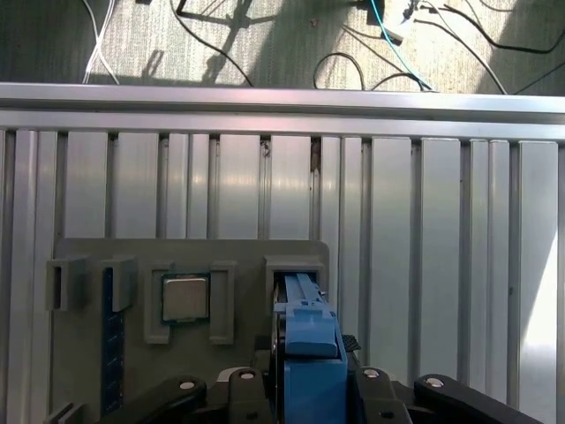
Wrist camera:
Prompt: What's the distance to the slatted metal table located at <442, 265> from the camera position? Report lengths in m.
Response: 0.278 m

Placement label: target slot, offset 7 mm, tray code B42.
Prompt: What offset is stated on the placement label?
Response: The stated offset is 7 mm.

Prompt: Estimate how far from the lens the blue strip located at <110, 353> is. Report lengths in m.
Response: 0.246 m

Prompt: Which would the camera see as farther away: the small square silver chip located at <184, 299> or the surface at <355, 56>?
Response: the surface at <355, 56>

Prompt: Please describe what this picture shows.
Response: The picture shows a blue and black gripper over a grey board with raised holders and a square silver chip, resting on a grooved metal surface, with loose cables on the floor beyond.

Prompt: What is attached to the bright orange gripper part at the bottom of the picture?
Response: The gripper part at the bottom of the picture is blue and black, not bright orange.

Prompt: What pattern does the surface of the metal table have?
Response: The metal table has a pattern of parallel ridges and grooves.

